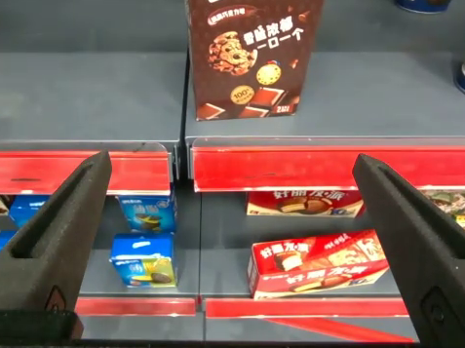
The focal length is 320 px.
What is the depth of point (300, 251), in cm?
54.8
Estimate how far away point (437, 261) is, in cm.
7.9
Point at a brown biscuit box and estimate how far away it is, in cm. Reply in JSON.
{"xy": [251, 31], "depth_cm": 23.0}
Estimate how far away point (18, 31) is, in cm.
39.4
